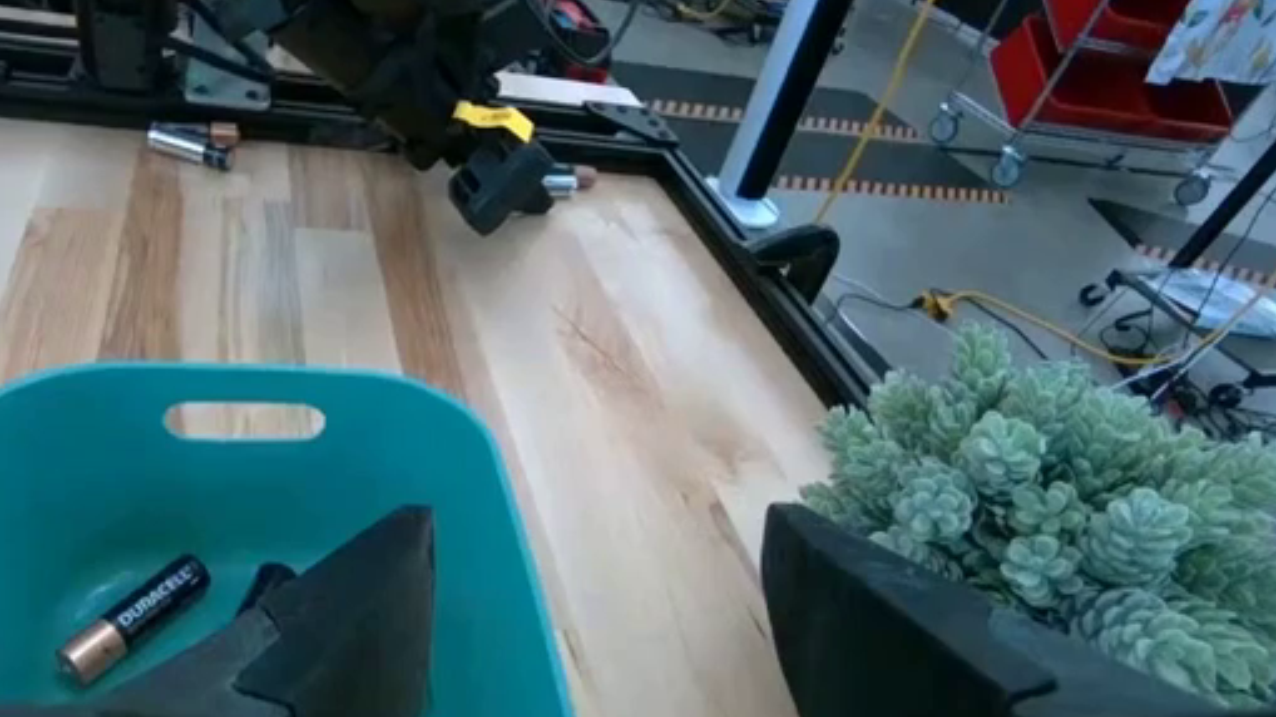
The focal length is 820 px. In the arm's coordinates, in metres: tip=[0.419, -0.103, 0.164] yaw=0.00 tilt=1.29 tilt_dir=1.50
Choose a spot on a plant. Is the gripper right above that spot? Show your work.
Plant: pixel (1016, 477)
Going straight down, the gripper lands: below the picture
Gap right in the picture ≈ 0.133 m
Gap up in the picture ≈ 0.082 m
Picture right, in the arm's axes = (cos(yaw), sin(yaw)) = (cos(0.00), sin(0.00)) = (1.000, 0.000)
Picture up, in the arm's axes = (-sin(yaw), cos(yaw)) = (0.000, 1.000)
Move = gap right * picture right + gap up * picture up = 0.133 * (1.000, 0.000) + 0.082 * (0.000, 1.000) = (0.133, 0.082) m
Target = tip + move = (0.419, -0.103) + (0.133, 0.082) = (0.552, -0.021) m
Distance to move = sqrt(0.133^2 + 0.082^2) = 0.156 m
Lined up (within 0.02 m)? 0.156 >= 0.02, so no
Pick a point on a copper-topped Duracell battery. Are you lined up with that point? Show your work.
Copper-topped Duracell battery: pixel (181, 582)
Going straight down, the gripper lands: below the picture
Gap right in the picture ≈ -0.088 m
Gap up in the picture ≈ 0.094 m
Picture right, in the arm's axes = (cos(yaw), sin(yaw)) = (cos(0.00), sin(0.00)) = (1.000, 0.000)
Picture up, in the arm's axes = (-sin(yaw), cos(yaw)) = (0.000, 1.000)
Move = gap right * picture right + gap up * picture up = -0.088 * (1.000, 0.000) + 0.094 * (0.000, 1.000) = (-0.088, 0.094) m
Target = tip + move = (0.419, -0.103) + (-0.088, 0.094) = (0.331, -0.009) m
Distance to move = sqrt((-0.088)^2 + 0.094^2) = 0.129 m
Lined up (within 0.02 m)? 0.129 >= 0.02, so no
